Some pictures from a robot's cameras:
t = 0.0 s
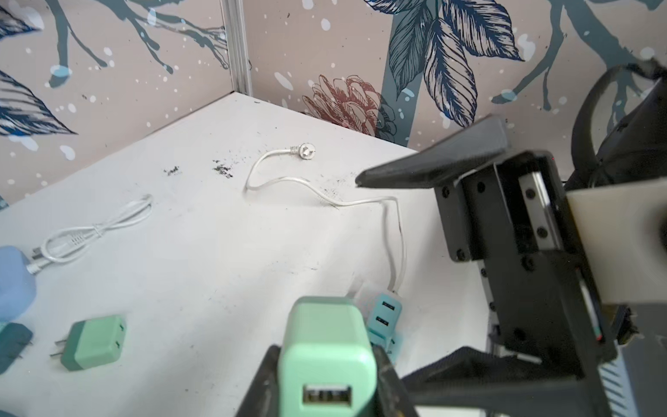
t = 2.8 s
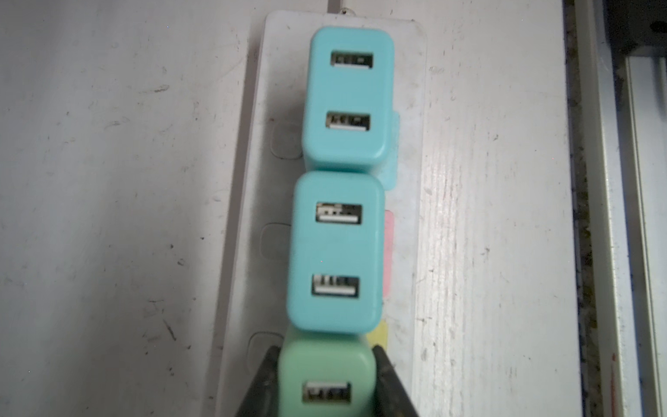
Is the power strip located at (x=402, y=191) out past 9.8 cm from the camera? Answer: Yes.
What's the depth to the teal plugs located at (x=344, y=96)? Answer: About 8.7 cm.
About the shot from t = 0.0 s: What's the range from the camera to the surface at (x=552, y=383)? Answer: It's about 13.2 cm away.
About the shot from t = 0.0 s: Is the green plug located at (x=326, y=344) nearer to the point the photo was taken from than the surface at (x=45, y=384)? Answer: Yes.
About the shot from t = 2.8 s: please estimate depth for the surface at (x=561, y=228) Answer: Roughly 15.8 cm.
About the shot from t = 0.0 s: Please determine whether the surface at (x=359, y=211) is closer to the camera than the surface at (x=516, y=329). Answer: No.
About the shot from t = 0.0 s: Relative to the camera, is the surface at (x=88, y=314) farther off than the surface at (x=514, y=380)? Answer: Yes.
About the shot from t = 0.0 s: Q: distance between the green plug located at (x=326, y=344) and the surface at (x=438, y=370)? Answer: It comes to 10.9 cm.
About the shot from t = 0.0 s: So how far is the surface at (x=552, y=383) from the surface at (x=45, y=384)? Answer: My estimate is 42.6 cm.
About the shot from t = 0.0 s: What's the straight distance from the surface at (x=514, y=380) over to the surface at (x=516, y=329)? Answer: About 3.9 cm apart.
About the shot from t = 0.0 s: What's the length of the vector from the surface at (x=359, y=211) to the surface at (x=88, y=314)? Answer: That's roughly 39.0 cm.
